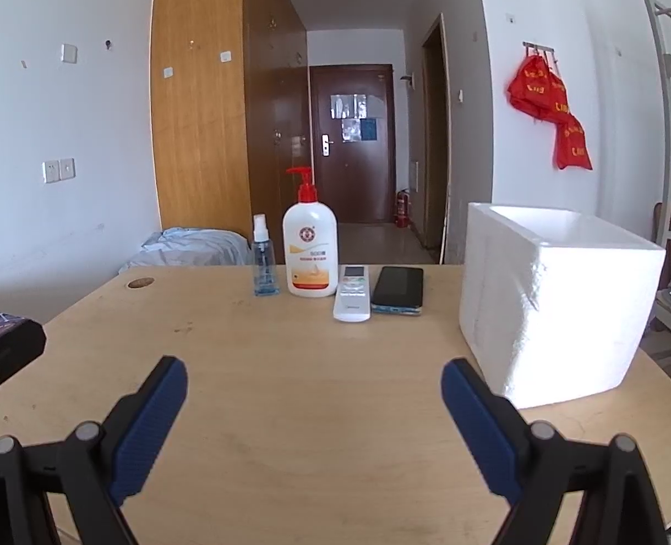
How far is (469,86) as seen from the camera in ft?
5.442

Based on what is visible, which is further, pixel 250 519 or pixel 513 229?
pixel 513 229

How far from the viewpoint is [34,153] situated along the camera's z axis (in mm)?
822

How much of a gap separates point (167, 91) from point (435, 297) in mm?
1834

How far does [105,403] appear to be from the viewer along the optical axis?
277 millimetres

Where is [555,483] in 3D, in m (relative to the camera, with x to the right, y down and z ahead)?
(0.049, 0.046, 0.051)

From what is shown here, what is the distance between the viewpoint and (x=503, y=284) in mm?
286

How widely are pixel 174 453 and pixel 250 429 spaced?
0.239ft

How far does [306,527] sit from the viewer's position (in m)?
0.180

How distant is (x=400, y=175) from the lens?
13.321 feet

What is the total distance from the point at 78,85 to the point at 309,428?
5.272 feet

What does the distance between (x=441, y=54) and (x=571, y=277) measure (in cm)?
295.4

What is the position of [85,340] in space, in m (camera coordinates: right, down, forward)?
(-0.362, 0.102, 0.386)

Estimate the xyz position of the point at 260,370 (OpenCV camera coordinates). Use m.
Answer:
(-0.082, 0.109, 0.353)

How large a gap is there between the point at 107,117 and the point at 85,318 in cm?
131.2

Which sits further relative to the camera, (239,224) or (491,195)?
(239,224)

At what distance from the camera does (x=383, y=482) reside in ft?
0.712

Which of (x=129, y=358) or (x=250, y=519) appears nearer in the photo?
(x=250, y=519)

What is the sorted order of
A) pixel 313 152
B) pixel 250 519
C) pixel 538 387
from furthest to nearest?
pixel 313 152, pixel 538 387, pixel 250 519

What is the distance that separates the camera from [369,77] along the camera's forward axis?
364.0 centimetres

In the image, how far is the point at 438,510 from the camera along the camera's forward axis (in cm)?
18.7

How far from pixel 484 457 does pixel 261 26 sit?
2.369m

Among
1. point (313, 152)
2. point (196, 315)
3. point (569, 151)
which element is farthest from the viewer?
point (313, 152)
